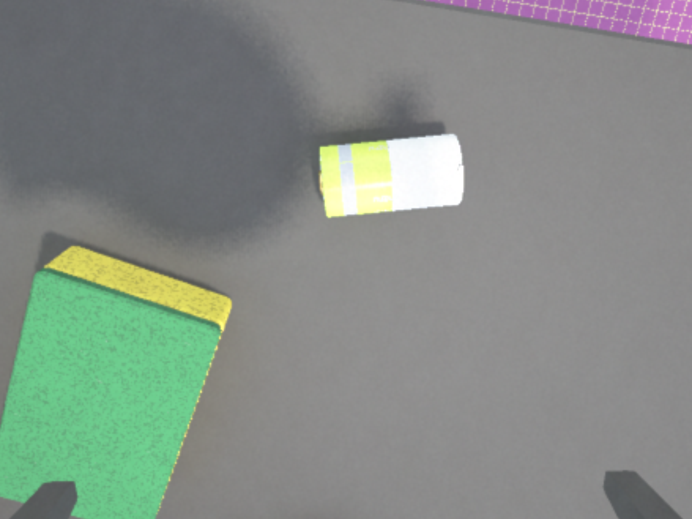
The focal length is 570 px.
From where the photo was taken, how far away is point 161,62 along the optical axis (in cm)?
21.1

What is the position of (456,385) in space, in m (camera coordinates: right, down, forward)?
(0.051, 0.058, 0.262)

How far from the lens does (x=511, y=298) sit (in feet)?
0.813

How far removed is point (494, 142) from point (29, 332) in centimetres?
19.1

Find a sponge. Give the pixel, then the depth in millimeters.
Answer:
(104,385), 221 millimeters

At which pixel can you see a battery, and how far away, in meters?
(391,175), 0.202 meters

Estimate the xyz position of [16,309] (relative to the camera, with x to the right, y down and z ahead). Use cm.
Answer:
(-14.0, 2.2, 24.3)

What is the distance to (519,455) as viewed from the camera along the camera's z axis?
277 millimetres

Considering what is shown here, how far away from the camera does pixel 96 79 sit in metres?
0.213

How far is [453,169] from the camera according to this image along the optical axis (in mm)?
202

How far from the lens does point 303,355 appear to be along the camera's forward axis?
0.835 feet

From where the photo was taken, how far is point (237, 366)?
255mm

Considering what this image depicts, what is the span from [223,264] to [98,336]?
5.5 cm

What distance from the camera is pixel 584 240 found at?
24.0cm
